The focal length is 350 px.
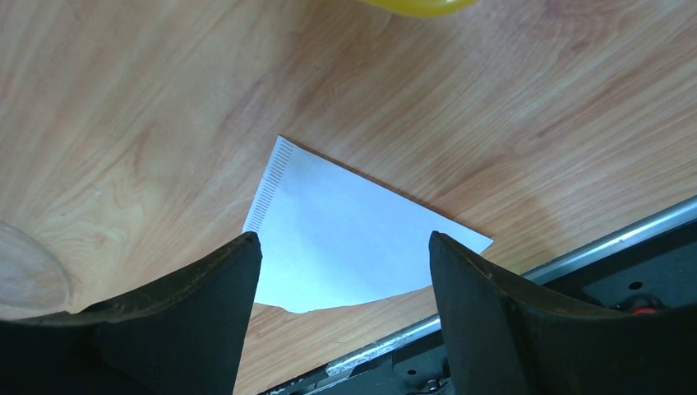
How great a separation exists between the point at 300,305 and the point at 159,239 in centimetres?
9.2

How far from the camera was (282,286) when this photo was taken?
213 millimetres

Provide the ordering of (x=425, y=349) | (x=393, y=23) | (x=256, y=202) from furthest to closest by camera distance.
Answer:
(x=425, y=349) > (x=256, y=202) > (x=393, y=23)

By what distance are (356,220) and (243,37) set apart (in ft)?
0.320

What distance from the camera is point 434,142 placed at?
15.3 centimetres

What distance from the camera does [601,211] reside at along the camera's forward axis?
0.551 feet

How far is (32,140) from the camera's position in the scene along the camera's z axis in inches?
6.54

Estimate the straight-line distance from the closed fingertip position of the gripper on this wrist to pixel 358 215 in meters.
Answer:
0.033

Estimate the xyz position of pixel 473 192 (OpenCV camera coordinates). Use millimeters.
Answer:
(60, -2, 166)

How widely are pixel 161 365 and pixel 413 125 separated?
12.1 cm

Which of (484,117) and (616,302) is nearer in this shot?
(484,117)

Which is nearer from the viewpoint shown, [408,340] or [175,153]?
[175,153]

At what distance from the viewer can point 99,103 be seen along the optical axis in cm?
15.3

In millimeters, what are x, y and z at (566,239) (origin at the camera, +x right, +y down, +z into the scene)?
(113, 22, 179)

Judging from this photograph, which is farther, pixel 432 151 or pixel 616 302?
pixel 616 302

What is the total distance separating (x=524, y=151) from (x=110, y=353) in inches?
6.20

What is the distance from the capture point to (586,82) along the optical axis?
0.442 ft

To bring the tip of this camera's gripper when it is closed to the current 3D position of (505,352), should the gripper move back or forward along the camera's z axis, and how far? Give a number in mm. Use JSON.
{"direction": "back", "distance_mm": 74}

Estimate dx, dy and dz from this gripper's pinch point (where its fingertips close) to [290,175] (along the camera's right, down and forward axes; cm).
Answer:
(-2.0, -2.7, 1.8)

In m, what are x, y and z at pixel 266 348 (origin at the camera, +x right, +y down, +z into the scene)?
(-0.056, 0.110, 0.254)

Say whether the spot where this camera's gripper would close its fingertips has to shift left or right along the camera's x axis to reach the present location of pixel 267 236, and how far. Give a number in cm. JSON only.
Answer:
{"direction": "left", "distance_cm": 3.6}

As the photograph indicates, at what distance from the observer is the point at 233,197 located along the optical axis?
6.99 inches

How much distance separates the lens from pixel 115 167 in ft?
0.563

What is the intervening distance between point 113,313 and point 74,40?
0.129 metres

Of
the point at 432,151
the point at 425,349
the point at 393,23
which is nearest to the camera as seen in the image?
the point at 393,23

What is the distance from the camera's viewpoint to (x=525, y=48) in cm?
12.9

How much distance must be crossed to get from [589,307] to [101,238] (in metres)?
0.230
